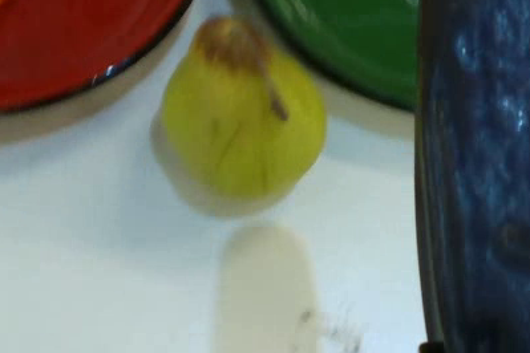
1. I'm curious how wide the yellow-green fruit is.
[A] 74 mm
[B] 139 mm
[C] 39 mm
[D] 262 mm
[A]
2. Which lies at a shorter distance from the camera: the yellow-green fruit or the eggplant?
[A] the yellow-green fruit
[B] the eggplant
[B]
